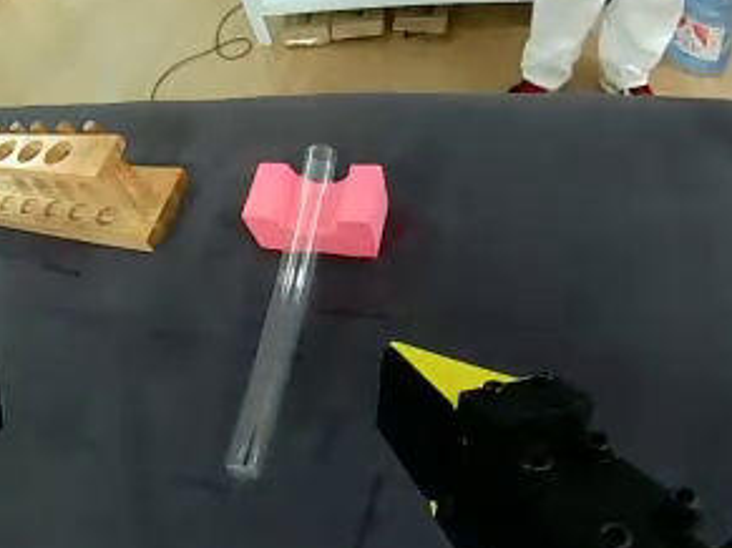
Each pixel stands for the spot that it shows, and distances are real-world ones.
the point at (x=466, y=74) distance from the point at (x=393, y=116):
47 in
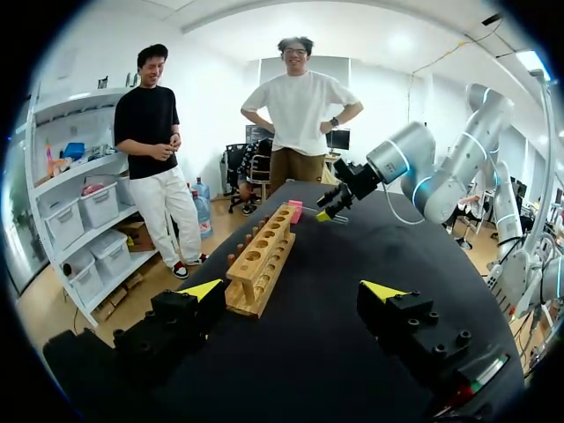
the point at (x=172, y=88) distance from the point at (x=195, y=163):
41 in
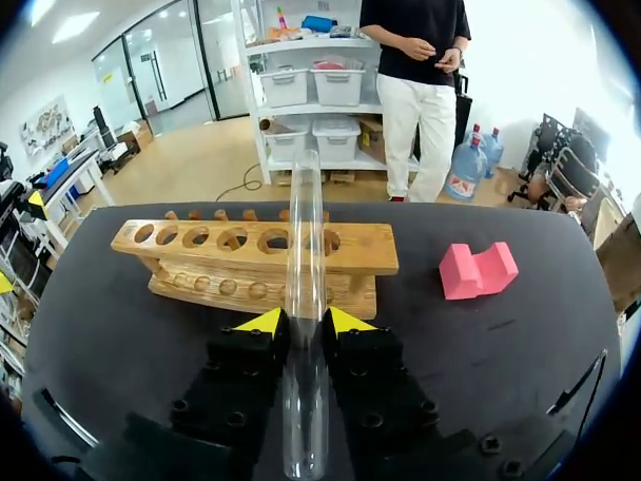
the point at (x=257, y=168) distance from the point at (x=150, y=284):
68 in
